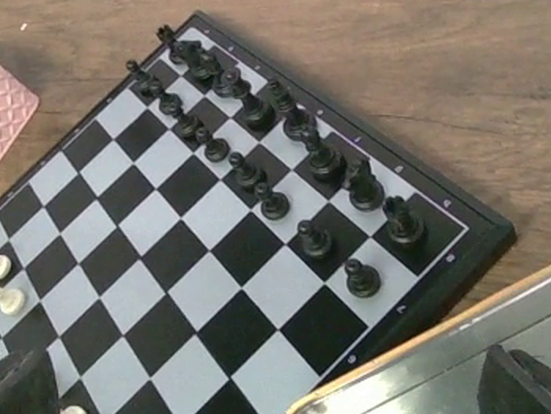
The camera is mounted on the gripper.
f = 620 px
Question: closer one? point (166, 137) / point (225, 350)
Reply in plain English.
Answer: Depth-wise, of point (166, 137) and point (225, 350), the nearer is point (225, 350).

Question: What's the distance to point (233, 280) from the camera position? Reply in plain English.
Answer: In camera coordinates, point (233, 280) has a depth of 32.1 centimetres.

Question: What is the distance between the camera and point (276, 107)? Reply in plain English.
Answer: The range from the camera to point (276, 107) is 36.5 centimetres.

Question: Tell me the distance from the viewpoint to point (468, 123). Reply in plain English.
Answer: The camera is separated from point (468, 123) by 32.9 centimetres.

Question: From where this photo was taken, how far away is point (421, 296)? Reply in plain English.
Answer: Measured from the camera, point (421, 296) is 27.9 centimetres away.

